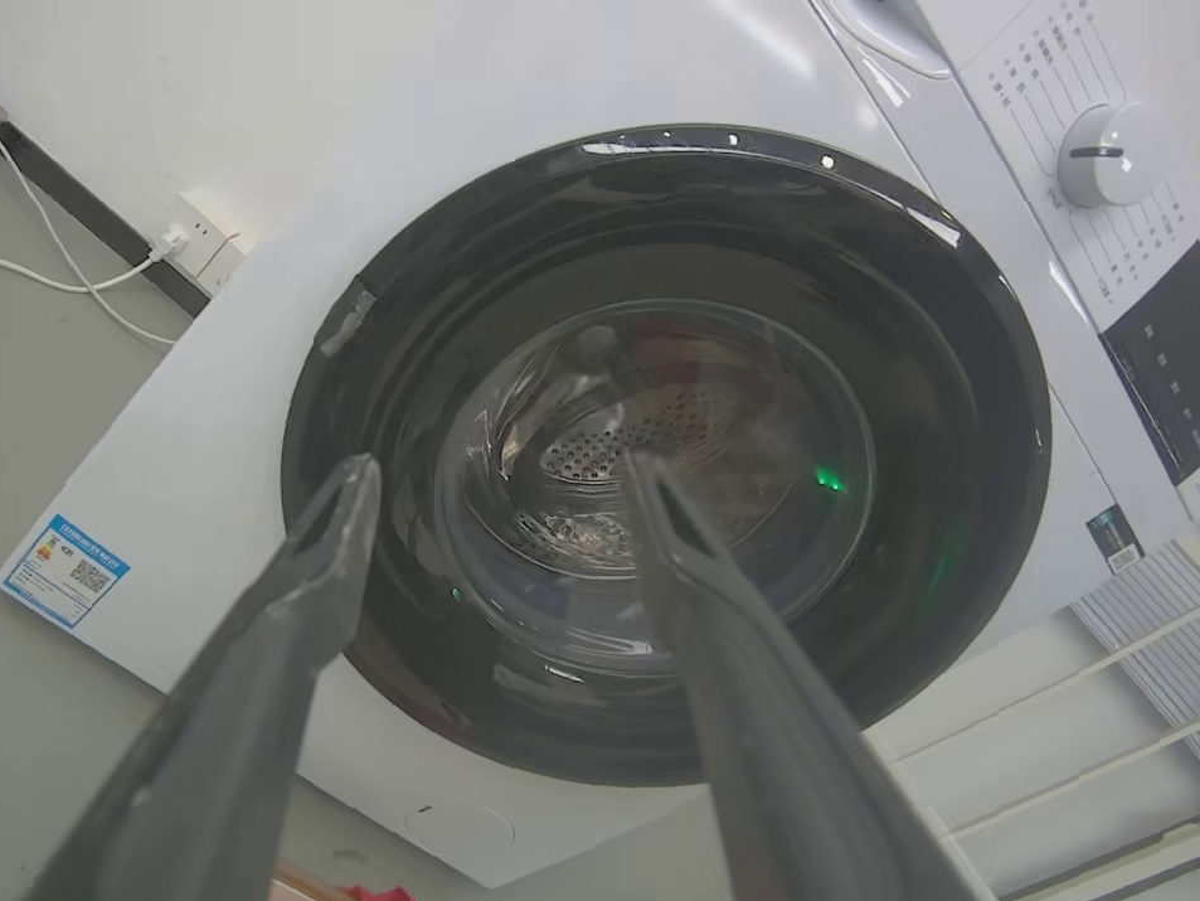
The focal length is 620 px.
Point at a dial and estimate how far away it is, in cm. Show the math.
Location: (1111, 155)
Edge pixels: (1109, 103), (1114, 204)
Apparent size = sqrt((1114 - 1109)^2 + (204 - 103)^2) = 101 px
Actual size: about 5.7 cm
Distance = focal length * actual size / apparent size = 620 * 5.7 / 101 = 35.0 cm
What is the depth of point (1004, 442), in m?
0.374
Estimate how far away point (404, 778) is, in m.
0.613
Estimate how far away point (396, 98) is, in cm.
33.2
